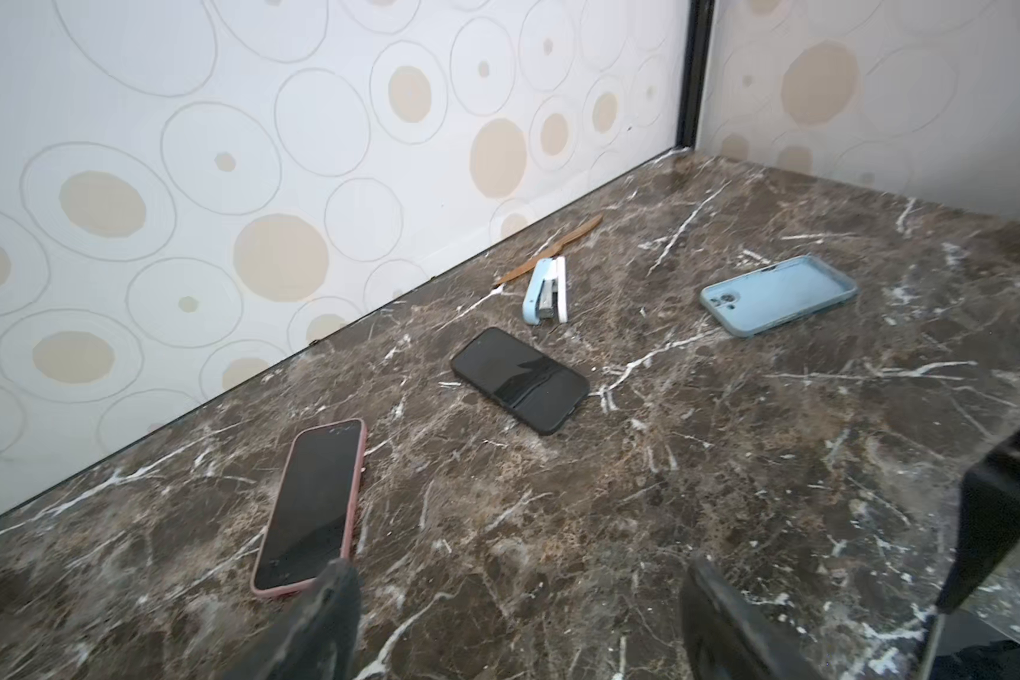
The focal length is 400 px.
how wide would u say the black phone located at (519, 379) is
0.074m
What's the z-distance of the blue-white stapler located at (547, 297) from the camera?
0.480m
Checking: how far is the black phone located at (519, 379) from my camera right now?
0.416m
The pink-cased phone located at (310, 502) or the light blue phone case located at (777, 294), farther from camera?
the light blue phone case
